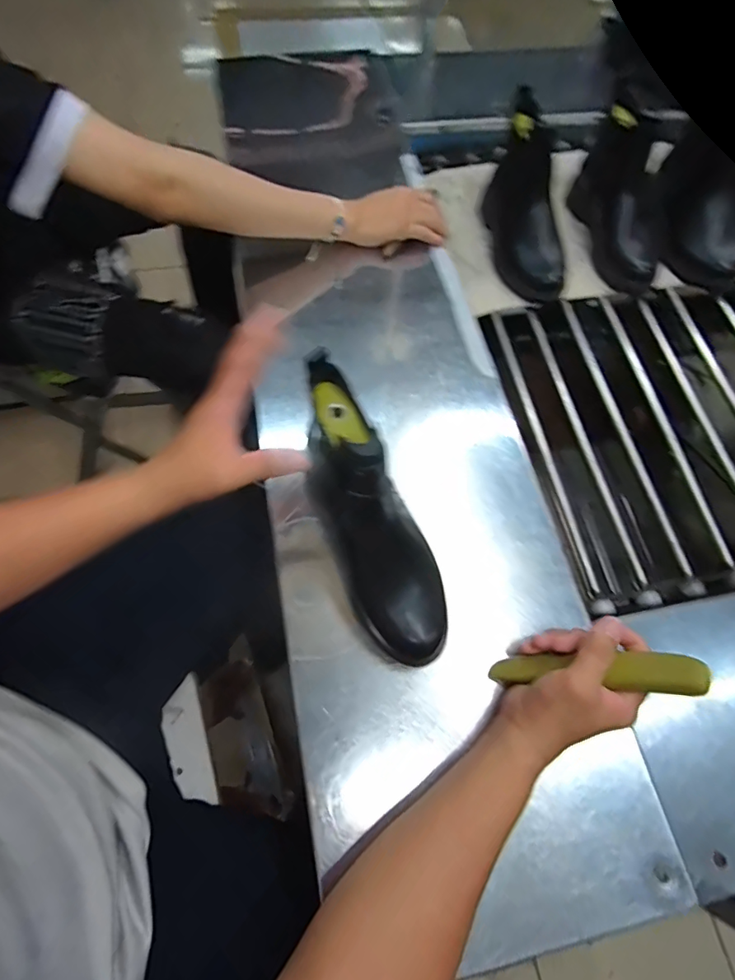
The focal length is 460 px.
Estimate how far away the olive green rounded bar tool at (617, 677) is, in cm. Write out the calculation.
Edges: (493, 665), (712, 676)
True span across the line of sight ~ 18.5 cm
Apparent span = sqrt((712 - 493)**2 + (676 - 665)**2) = 219 px
Depth = focal length * true span / apparent span = 460 * 18.5 / 219 = 38.9 cm
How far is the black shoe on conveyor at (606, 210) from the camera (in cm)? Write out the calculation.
Edges: (615, 101), (618, 293)
True span across the line of sight ~ 28.8 cm
Apparent span = sqrt((618 - 615)**2 + (293 - 101)**2) = 192 px
Depth = focal length * true span / apparent span = 460 * 28.8 / 192 = 69.0 cm
